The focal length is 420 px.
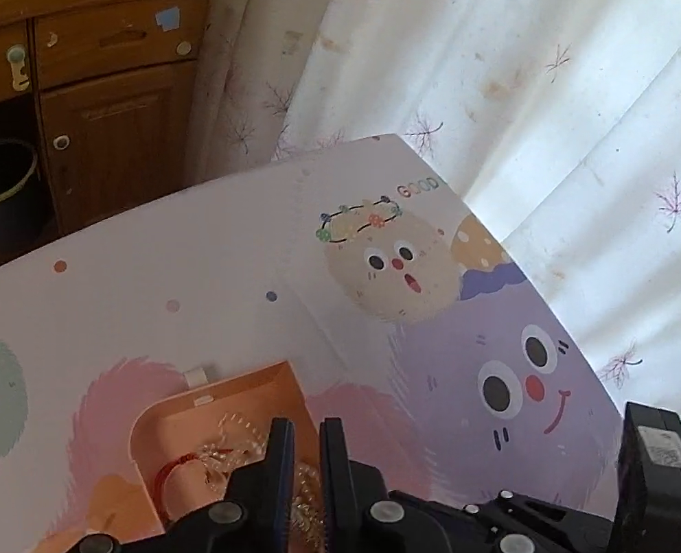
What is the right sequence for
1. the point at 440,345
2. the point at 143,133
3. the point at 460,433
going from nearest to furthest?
1. the point at 460,433
2. the point at 440,345
3. the point at 143,133

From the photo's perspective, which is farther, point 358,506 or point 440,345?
point 440,345

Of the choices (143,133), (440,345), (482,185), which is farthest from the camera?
(143,133)

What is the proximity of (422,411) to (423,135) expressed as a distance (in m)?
0.400

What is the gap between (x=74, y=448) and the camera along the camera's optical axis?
0.822 ft

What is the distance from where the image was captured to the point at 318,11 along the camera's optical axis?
520 millimetres

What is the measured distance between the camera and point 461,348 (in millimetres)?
441

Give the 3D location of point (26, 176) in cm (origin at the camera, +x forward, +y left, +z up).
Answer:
(79.3, 74.6, 26.3)

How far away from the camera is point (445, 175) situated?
0.596 metres

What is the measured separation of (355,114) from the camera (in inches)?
25.04

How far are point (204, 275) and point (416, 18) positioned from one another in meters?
0.450

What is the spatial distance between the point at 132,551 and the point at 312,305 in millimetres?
341

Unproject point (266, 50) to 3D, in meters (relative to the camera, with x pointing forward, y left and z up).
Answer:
(0.635, 0.118, 0.386)

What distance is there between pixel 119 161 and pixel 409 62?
0.662 m

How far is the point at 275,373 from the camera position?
317mm

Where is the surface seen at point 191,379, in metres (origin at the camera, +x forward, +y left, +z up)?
(0.318, 0.119, -0.082)

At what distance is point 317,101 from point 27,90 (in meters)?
0.517

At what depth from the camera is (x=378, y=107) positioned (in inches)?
24.40

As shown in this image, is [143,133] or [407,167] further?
[143,133]

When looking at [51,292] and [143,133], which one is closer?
[51,292]

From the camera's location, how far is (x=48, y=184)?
2.472 ft

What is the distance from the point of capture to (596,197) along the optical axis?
42.4 cm

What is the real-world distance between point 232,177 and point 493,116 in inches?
12.98
